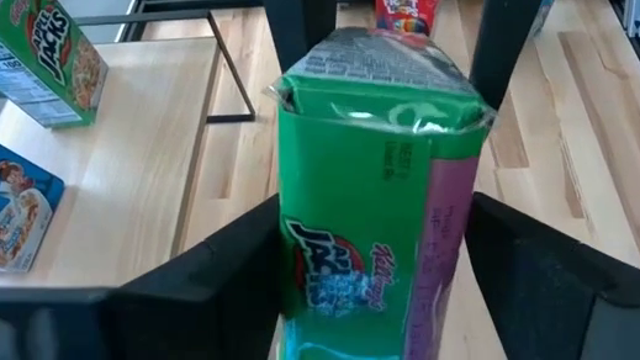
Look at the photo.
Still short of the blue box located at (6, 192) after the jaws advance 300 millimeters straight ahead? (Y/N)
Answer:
N
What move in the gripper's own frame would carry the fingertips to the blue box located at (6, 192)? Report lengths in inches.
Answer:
9.7 inches left, then 2.8 inches down, then 5.8 inches forward
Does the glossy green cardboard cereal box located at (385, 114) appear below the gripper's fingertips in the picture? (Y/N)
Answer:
N
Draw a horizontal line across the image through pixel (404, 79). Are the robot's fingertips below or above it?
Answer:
Below
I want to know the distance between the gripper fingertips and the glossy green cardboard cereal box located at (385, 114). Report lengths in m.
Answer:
Around 0.048 meters
